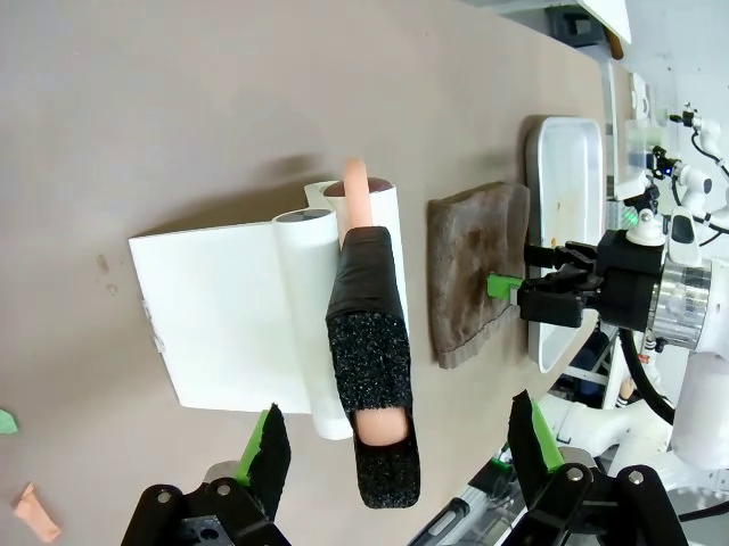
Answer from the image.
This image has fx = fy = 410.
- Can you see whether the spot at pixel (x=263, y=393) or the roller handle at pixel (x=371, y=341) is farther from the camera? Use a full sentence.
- Ranking the spot at pixel (x=263, y=393) and the roller handle at pixel (x=371, y=341) by depth, the farther comes out as the spot at pixel (x=263, y=393).
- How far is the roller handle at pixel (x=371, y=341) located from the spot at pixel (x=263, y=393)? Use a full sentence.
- The straight-line distance between the roller handle at pixel (x=371, y=341) and the spot at pixel (x=263, y=393) is 12.0 centimetres.
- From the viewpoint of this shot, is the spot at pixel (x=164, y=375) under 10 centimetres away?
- No
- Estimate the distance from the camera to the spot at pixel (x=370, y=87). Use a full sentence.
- The range from the camera to the spot at pixel (x=370, y=87) is 28.3 centimetres.
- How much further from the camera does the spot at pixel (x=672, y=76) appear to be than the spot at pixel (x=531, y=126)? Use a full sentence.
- The spot at pixel (x=672, y=76) sits deeper in the scene than the spot at pixel (x=531, y=126), by 180.8 centimetres.
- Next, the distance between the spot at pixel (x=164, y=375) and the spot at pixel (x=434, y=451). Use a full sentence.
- The spot at pixel (x=164, y=375) and the spot at pixel (x=434, y=451) are 32.6 centimetres apart.
